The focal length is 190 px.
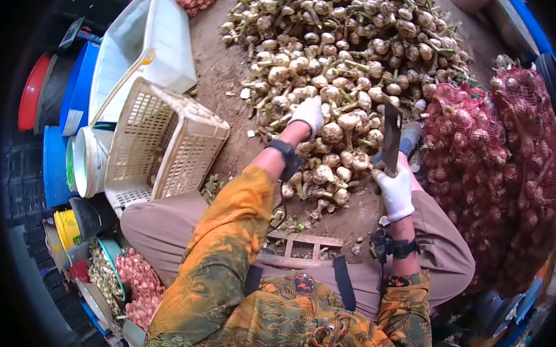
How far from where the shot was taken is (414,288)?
241 millimetres

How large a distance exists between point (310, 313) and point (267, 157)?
0.289 m

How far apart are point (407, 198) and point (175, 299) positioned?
0.374 meters

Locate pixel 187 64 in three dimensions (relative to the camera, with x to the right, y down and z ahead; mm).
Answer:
(-416, -487, 684)

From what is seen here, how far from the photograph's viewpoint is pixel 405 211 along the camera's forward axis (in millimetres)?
275

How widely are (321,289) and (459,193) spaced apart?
524 mm

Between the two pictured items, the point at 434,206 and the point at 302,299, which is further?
the point at 434,206

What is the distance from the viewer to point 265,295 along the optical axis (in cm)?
25.3

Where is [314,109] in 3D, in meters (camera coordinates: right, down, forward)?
(0.085, -0.153, 0.432)

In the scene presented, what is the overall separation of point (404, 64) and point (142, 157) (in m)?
1.206

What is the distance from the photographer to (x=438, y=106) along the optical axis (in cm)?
41.2

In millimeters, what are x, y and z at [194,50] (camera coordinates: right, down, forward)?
(-446, -634, 764)

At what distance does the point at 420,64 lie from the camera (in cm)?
43.8

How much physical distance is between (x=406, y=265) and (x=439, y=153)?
42.9cm

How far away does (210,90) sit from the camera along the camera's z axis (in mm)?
738

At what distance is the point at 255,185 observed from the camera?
326 mm

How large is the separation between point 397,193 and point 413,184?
244 millimetres

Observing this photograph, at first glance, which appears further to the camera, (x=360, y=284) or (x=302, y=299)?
(x=360, y=284)

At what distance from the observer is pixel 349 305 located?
333 millimetres

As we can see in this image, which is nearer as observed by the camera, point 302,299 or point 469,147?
point 302,299

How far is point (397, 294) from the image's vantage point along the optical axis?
0.267 meters
